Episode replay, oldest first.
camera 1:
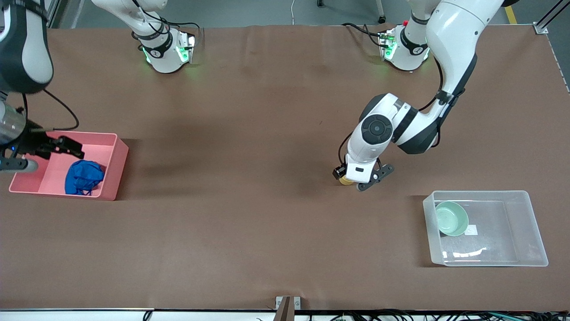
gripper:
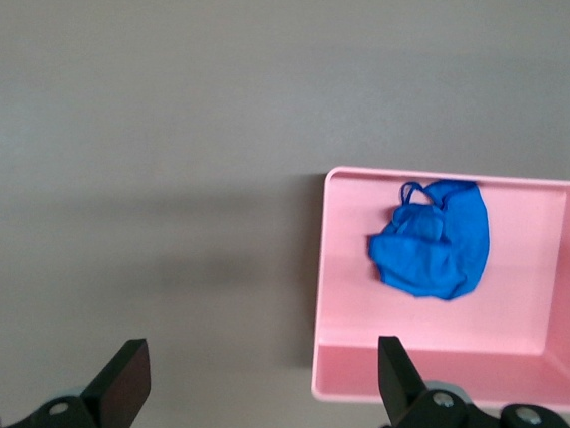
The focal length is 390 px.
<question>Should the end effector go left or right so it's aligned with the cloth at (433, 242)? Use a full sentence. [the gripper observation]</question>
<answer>Measured against the claw, the cloth at (433, 242) lies right.</answer>
